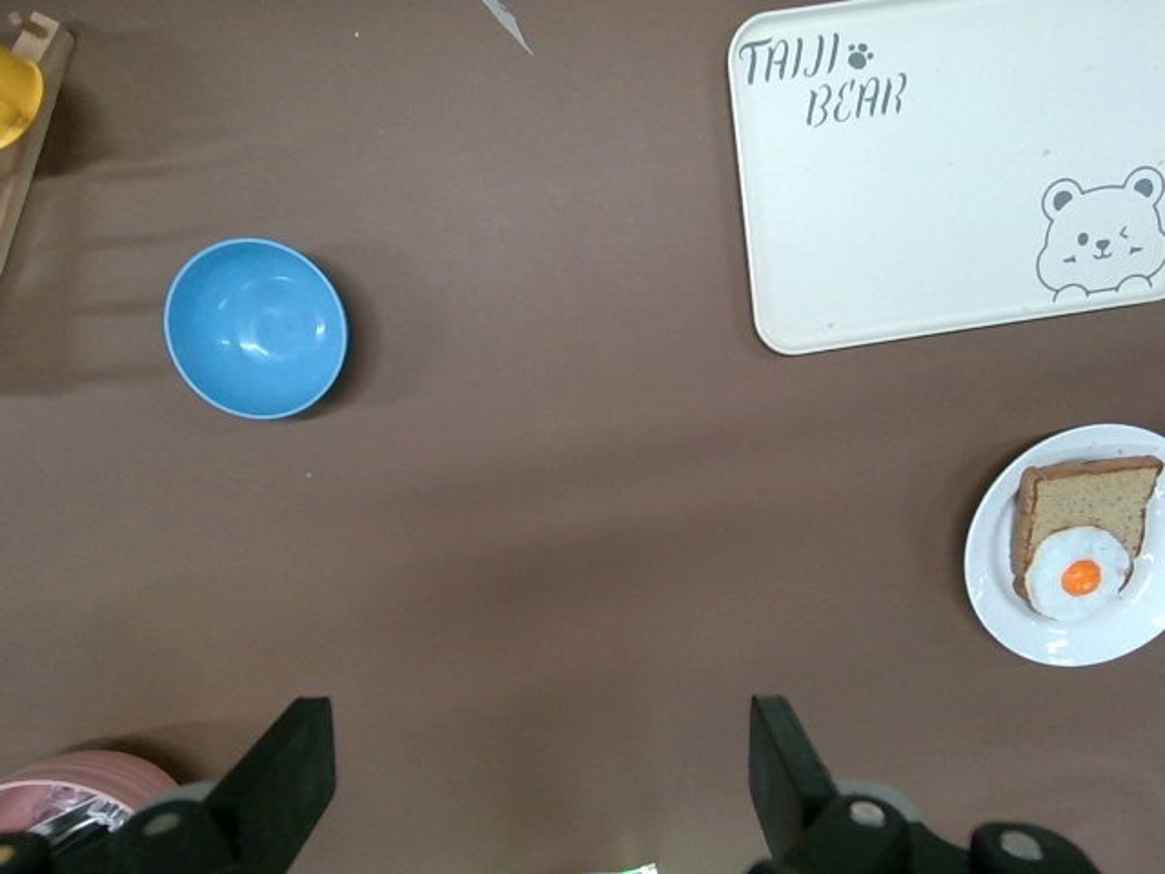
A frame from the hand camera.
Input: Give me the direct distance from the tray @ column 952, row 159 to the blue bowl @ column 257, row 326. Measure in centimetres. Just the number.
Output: 58.1
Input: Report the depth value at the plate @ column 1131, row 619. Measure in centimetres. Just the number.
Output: 63.9
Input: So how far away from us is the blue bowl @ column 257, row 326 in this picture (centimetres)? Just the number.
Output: 56.6
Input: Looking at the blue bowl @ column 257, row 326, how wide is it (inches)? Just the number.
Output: 5.2
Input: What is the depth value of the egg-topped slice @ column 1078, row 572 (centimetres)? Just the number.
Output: 61.2
